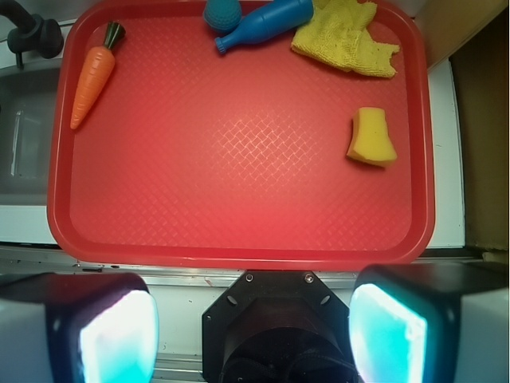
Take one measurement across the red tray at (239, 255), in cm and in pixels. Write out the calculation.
Actual size: about 42.9 cm
Opposite edges: (53, 135), (430, 135)
Size in the image = 430 - 53 = 377 px
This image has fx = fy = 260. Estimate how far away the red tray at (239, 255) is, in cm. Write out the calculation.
Distance from the camera = focal length * actual size / size in the image = 260 * 42.9 / 377 = 29.6 cm
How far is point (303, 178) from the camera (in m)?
0.297
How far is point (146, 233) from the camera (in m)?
0.295
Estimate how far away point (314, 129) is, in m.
0.301
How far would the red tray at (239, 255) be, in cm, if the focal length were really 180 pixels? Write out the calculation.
Distance from the camera = focal length * actual size / size in the image = 180 * 42.9 / 377 = 20.5 cm
